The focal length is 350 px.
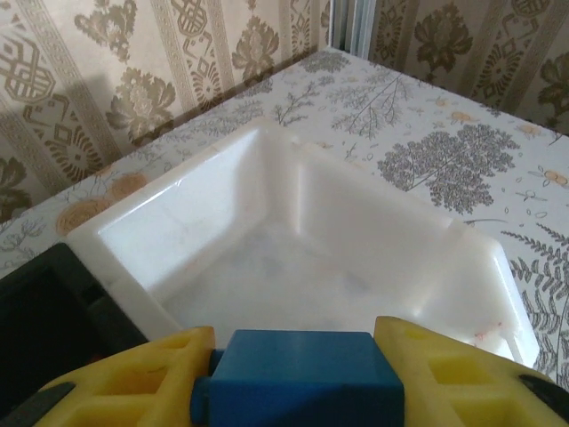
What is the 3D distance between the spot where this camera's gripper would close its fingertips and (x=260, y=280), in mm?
126

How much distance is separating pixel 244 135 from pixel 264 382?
0.147 metres

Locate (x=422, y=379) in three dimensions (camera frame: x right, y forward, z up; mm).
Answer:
(25, 63, -30)

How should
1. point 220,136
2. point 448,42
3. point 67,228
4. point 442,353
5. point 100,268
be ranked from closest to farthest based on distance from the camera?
point 442,353 < point 100,268 < point 67,228 < point 220,136 < point 448,42

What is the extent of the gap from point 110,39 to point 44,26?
0.044 metres

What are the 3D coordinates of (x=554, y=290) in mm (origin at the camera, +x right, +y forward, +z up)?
(164, 211, -47)

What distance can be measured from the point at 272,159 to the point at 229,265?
0.075 m

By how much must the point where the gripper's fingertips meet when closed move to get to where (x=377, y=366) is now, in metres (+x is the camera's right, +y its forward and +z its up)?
(0.017, -0.022, 0.002)

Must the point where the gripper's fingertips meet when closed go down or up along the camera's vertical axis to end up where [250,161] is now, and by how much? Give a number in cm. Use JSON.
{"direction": "up", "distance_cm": 6.5}

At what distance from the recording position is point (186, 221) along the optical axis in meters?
0.189

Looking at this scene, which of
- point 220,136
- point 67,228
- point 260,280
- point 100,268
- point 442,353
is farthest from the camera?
point 220,136

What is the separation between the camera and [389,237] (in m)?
0.172

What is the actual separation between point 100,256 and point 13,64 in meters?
0.182

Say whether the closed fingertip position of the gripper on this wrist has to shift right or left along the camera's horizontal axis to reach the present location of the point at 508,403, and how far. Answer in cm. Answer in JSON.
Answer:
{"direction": "right", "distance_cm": 3.6}

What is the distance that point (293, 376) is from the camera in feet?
0.221

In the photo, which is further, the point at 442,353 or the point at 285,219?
the point at 285,219

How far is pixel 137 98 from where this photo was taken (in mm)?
306

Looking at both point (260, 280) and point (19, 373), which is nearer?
point (19, 373)

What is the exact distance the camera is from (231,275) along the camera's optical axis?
0.725ft

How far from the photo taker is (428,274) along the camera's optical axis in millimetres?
166

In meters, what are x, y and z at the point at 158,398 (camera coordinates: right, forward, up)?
(-0.022, 0.059, -0.032)

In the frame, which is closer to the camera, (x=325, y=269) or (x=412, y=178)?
(x=325, y=269)

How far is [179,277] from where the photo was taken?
20.9 cm

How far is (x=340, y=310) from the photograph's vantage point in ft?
0.672

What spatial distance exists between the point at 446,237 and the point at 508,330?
0.161 ft

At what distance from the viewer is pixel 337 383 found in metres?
0.065
